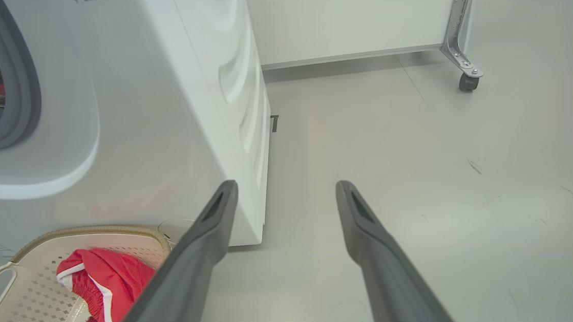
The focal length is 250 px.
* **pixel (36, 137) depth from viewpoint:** 0.276 meters.
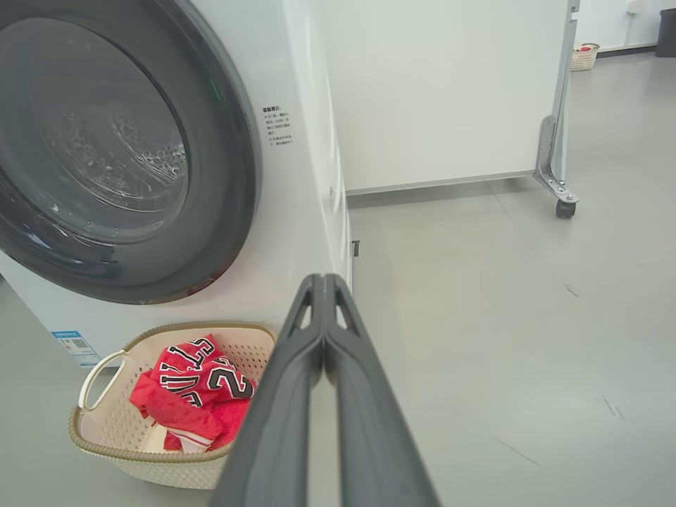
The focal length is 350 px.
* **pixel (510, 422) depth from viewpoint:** 0.506 meters.
